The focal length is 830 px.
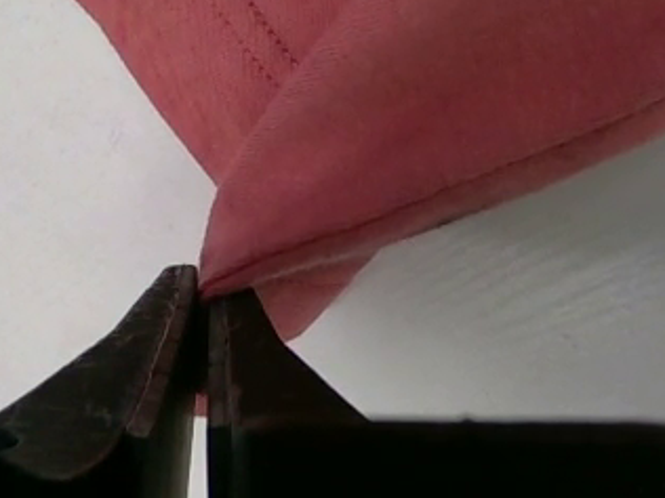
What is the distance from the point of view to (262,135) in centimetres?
14.5

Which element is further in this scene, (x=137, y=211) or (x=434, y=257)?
(x=137, y=211)

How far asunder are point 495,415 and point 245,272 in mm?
69

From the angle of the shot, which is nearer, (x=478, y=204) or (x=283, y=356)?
(x=283, y=356)

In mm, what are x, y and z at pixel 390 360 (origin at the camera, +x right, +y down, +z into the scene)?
(12, 24, 181)

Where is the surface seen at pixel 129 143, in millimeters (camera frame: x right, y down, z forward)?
(-45, -23, 179)

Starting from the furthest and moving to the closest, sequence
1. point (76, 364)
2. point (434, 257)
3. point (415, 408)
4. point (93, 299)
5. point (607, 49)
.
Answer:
point (93, 299), point (415, 408), point (434, 257), point (607, 49), point (76, 364)

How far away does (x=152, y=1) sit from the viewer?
15.8cm

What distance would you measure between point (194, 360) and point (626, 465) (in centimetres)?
6.9

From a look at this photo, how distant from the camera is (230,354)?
0.332 ft

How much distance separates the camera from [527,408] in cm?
17.4

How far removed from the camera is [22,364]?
234 millimetres

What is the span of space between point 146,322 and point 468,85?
2.52 inches

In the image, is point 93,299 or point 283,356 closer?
point 283,356

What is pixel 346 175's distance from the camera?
14.1 centimetres

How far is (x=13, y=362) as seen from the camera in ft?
0.773

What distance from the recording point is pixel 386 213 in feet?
0.470

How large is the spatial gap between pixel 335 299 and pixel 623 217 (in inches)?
2.39

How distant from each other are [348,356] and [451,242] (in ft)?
0.129

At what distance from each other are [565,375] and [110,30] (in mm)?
114

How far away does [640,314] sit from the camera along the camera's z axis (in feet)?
0.506

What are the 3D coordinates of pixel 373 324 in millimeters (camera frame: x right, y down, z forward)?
(8, 16, 178)

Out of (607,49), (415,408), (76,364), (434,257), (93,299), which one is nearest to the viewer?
(76,364)
